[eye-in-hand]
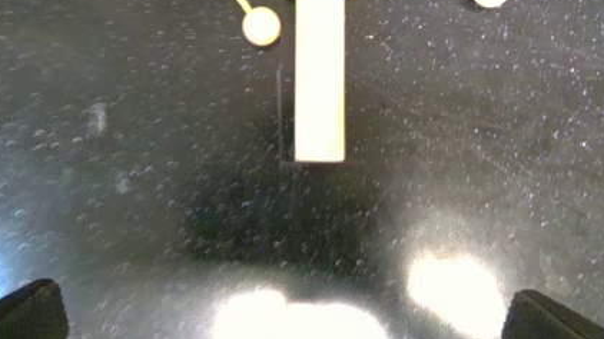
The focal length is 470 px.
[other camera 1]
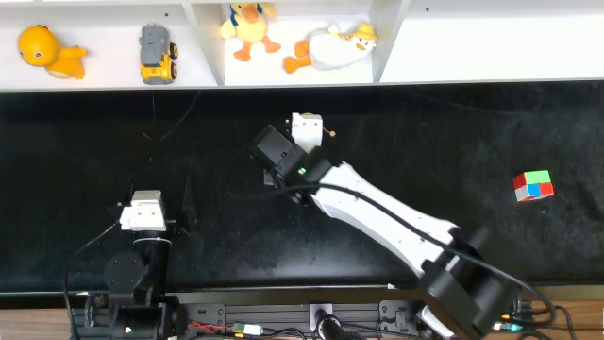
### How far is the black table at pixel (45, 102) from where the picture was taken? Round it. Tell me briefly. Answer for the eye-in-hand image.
6 in, roughly.

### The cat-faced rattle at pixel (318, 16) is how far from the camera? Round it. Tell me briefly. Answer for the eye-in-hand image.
I'd say 6 in.

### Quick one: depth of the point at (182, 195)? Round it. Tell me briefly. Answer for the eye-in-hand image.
The depth is 6 in.

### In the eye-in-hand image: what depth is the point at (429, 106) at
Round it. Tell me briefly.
6 in or so.

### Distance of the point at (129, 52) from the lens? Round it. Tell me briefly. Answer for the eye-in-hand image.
Somewhere near 6 in.

